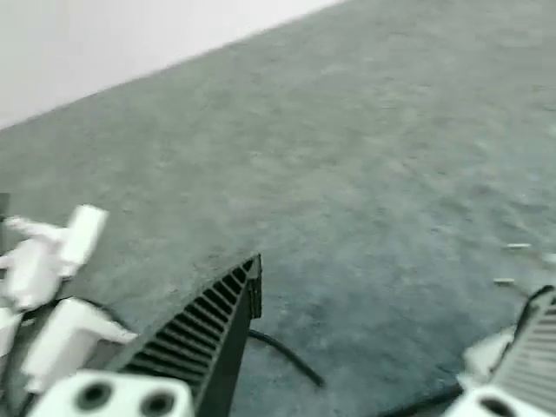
| farther target (the spot at (39, 102), the spot at (369, 358)) | The spot at (39, 102). |
| camera range to the spot at (234, 111) | 14.6 inches. |
| the spot at (199, 236) depth from viewpoint | 11.6 inches. |
| depth reading for the spot at (300, 153) | 12.4 inches. |
| the spot at (80, 110) depth (from camera) | 17.9 inches. |
| the spot at (234, 111) → the spot at (300, 153) length | 3.7 inches. |
| the spot at (76, 84) observed depth | 18.0 inches. |
| distance from the spot at (80, 110) to the spot at (76, 84) | 1.2 inches. |
